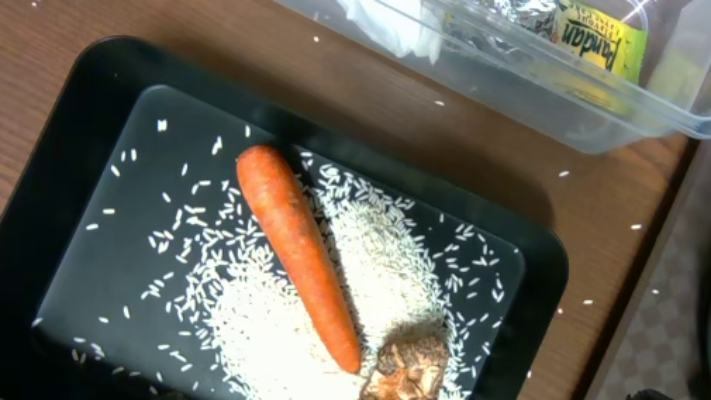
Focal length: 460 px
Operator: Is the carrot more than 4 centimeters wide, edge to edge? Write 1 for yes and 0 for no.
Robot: 0
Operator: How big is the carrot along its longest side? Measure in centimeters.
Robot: 13.4 centimeters.
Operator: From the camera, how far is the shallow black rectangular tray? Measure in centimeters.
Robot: 24.3 centimeters.
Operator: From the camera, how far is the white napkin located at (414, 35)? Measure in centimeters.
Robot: 22.9 centimeters.
